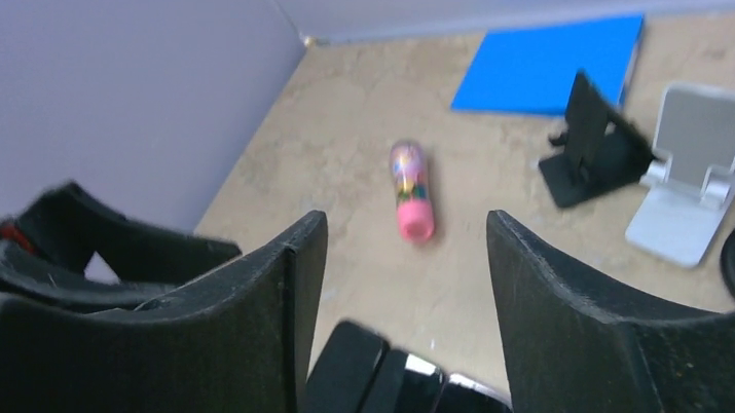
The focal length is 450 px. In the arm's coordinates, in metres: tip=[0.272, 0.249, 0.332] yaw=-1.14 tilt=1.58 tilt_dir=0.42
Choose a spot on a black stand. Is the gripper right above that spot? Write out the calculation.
Black stand: at (610, 160)
Where the gripper would land: (573, 409)
Error right in the picture ≈ 0.093 m
Error up in the picture ≈ 0.228 m
Picture right, in the arm's axes = (cos(yaw), sin(yaw)) = (cos(-1.14), sin(-1.14)) = (0.418, -0.909)
Picture up, in the arm's axes = (-sin(yaw), cos(yaw)) = (0.909, 0.418)
Move = error right * picture right + error up * picture up = 0.093 * (0.418, -0.909) + 0.228 * (0.909, 0.418) = (0.246, 0.011) m
Goal = tip + move = (0.272, 0.249) + (0.246, 0.011) = (0.518, 0.260) m
Distance to move = sqrt(0.246^2 + 0.011^2) = 0.246 m
Lined up (within 0.02 m)? 0.246 >= 0.02, so no
